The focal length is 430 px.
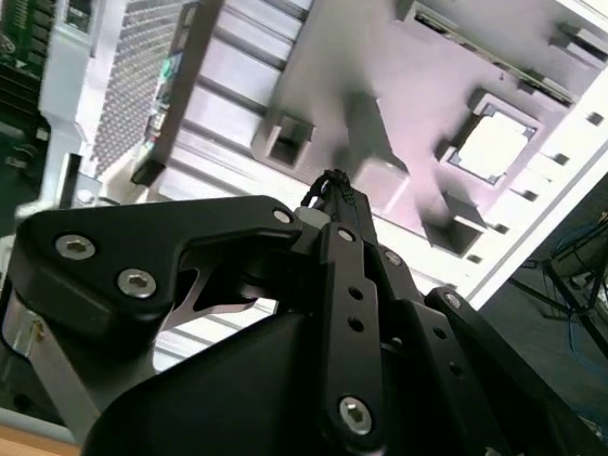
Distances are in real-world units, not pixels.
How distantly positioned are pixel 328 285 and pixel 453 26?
0.267 meters

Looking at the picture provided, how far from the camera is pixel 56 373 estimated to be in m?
0.074

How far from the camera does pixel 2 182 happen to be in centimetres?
29.8

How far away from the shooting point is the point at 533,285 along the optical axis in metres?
1.349

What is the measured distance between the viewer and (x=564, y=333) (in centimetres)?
155.5

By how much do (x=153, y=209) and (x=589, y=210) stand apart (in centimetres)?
151.9

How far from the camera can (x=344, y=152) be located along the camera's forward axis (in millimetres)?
368

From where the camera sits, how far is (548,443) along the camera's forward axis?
0.275 ft

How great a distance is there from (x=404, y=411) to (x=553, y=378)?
1.964 metres

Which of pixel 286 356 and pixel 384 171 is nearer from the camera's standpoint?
pixel 286 356

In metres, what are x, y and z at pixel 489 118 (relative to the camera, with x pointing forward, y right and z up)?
(0.330, 0.144, 0.085)

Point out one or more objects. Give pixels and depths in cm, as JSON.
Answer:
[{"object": "cpu", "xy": [495, 148], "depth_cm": 34.0}]

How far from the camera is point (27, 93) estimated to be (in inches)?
13.34

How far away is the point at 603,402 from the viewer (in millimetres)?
1739

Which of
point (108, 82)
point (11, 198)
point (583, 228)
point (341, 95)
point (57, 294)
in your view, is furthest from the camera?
point (583, 228)

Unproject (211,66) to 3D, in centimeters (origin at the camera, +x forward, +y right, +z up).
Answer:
(34.2, -7.3, 12.8)

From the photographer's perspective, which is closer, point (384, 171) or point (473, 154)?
point (384, 171)

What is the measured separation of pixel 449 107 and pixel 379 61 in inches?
2.67
